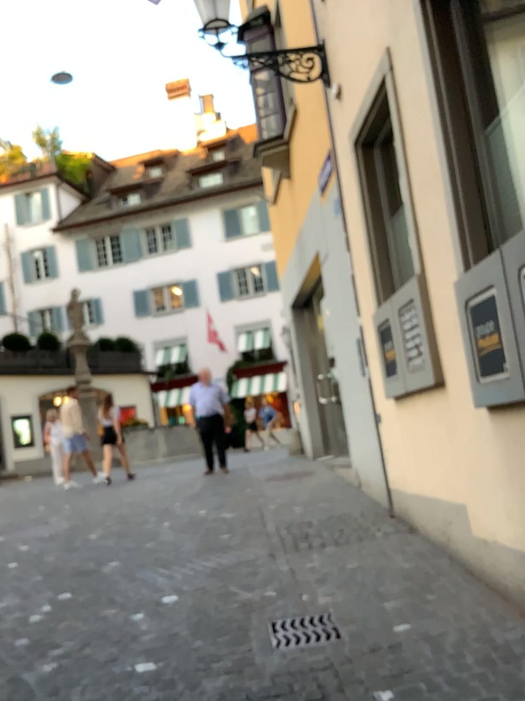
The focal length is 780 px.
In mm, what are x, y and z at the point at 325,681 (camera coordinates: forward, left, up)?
(3542, -289, -1510)

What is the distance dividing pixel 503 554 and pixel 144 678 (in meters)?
1.99

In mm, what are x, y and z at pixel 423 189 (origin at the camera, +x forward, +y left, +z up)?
(4721, -955, 957)

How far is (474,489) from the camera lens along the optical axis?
4614 mm

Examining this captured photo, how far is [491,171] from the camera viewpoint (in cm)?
421

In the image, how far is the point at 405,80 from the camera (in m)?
4.78

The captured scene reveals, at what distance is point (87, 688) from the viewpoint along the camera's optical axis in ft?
11.9

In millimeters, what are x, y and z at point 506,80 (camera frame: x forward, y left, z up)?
(4215, -1284, 1420)

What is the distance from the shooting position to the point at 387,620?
4270mm

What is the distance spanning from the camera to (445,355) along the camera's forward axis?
15.7 ft

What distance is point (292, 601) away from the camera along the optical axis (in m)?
4.80

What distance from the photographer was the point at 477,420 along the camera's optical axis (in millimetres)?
4394

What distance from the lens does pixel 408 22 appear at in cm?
455
